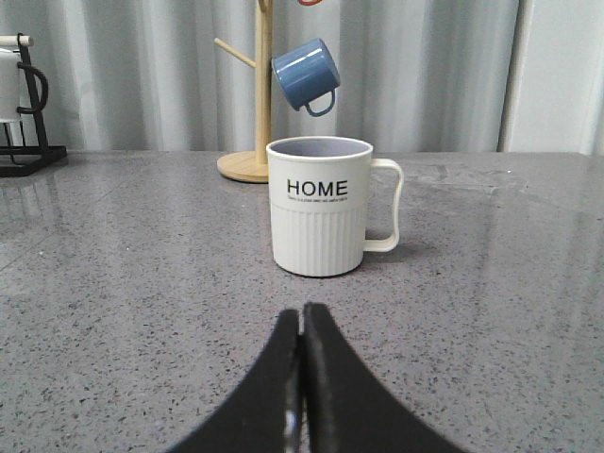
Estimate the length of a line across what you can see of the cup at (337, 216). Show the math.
Actual span ~ 11.4 cm
Edges: (333, 137), (341, 272)
Span in pixels = sqrt((341 - 333)**2 + (272 - 137)**2) = 135 px
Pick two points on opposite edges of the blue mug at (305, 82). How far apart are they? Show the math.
Actual span ~ 7.2 cm
Edges: (284, 93), (336, 68)
Span in pixels = sqrt((336 - 284)**2 + (93 - 68)**2) = 58 px
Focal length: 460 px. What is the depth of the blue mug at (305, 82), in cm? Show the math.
Depth = focal length * actual span / span in pixels = 460 * 7.2 / 58 = 57.1 cm
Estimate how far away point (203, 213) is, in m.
0.492
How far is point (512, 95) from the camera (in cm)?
74.6
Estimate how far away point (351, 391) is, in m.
0.076
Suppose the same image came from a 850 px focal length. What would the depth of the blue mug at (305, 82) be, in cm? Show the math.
Depth = focal length * actual span / span in pixels = 850 * 7.2 / 58 = 105.5 cm
